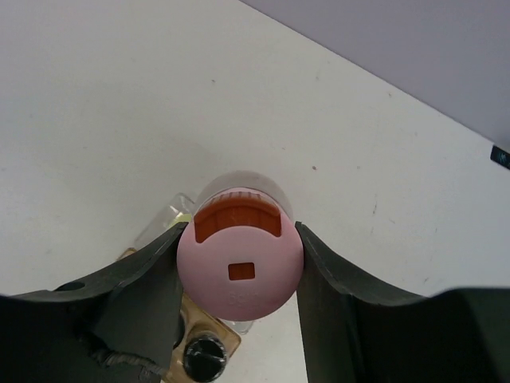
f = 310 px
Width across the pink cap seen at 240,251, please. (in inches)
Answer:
~1.9 in
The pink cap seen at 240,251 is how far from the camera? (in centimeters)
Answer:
~11.4 cm
